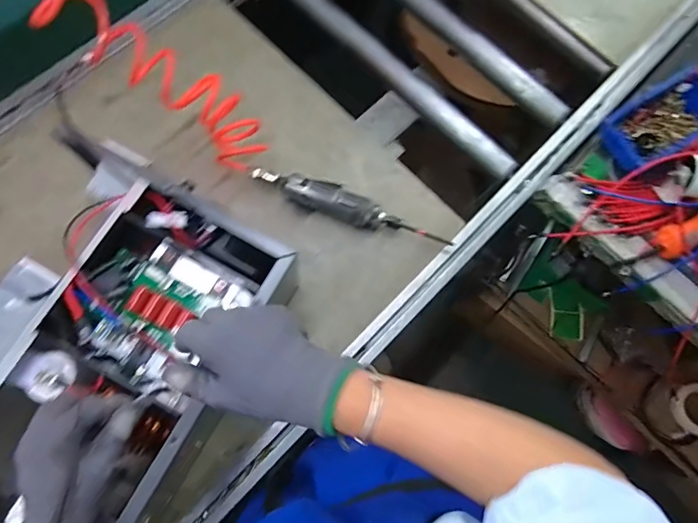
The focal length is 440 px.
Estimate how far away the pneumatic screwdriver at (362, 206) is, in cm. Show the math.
Edges: (252, 170), (452, 245)
True size across the view ~ 32.0 cm
Apparent size = sqrt((452 - 252)**2 + (245 - 170)**2) = 214 px
Distance from the camera = focal length * true size / apparent size = 440 * 32.0 / 214 = 65.8 cm
